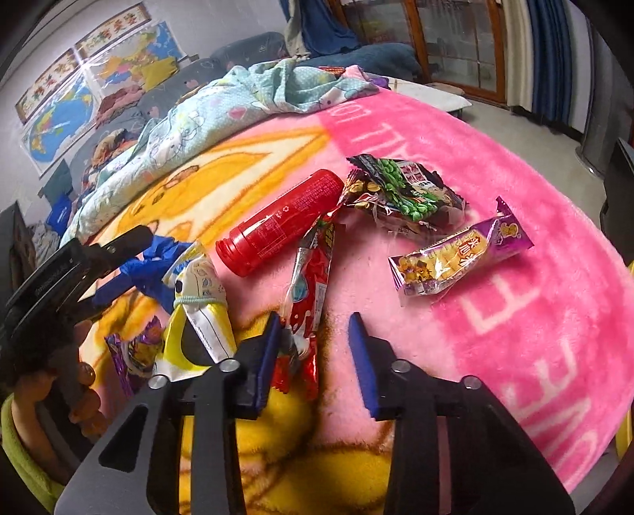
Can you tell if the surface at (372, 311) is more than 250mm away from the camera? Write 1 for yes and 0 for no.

0

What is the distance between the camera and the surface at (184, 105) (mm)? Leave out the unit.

425

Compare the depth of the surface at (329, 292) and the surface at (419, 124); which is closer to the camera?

surface at (329, 292)

